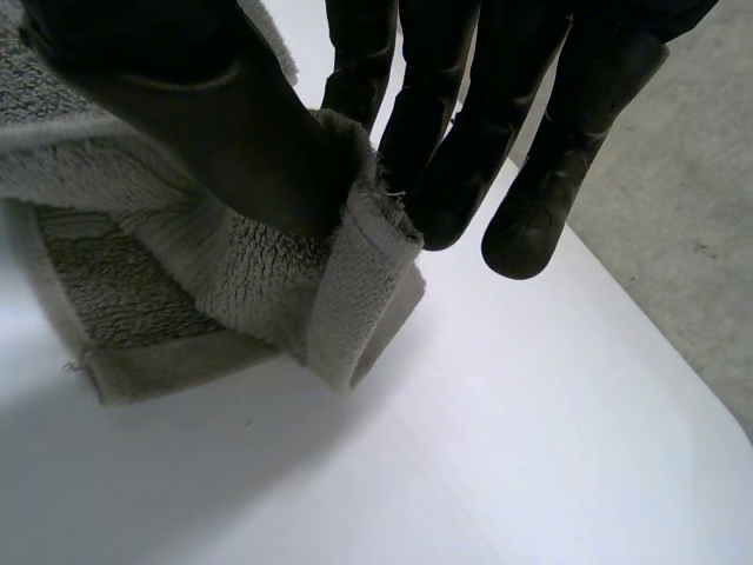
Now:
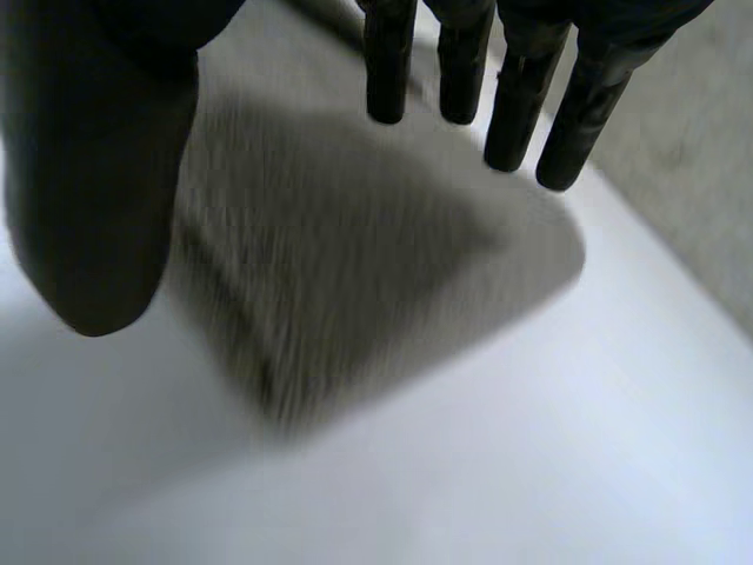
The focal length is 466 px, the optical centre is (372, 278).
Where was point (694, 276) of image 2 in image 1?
[593, 250]
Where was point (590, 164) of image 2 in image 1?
[509, 158]
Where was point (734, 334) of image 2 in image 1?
[623, 296]
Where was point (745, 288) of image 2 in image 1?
[630, 259]
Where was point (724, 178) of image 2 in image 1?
[610, 168]
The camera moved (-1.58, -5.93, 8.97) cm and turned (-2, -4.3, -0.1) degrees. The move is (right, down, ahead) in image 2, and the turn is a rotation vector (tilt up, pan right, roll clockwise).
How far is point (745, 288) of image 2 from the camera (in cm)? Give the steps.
Same point in image 1: (630, 259)
Lens distortion: small
Without the rotation = (630, 259) rotated by (2, 4.3, 0.1) degrees = (678, 242)
Parallax in x = 678 − 745 = -67 px
Pixels from centre = 678 − 372 = 306 px
Depth = (focal length × move right − pixels from centre × move ahead) ÷ parallax = (466 × (-1.58) − 306 × 8.97) ÷ (-67) = (-736.28 − 2744.82) ÷ (-67) = -3481.1 ÷ (-67) = 52.0 cm
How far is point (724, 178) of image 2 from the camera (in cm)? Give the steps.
Same point in image 1: (610, 168)
Lens distortion: small
Without the rotation = (610, 168) rotated by (2, 4.3, 0.1) degrees = (659, 146)
Parallax in x = 659 − 724 = -65 px
Pixels from centre = 659 − 372 = 287 px
Depth = (focal length × move right − pixels from centre × move ahead) ÷ parallax = (466 × (-1.58) − 287 × 8.97) ÷ (-65) = (-736.28 − 2574.39) ÷ (-65) = -3310.67 ÷ (-65) = 50.9 cm
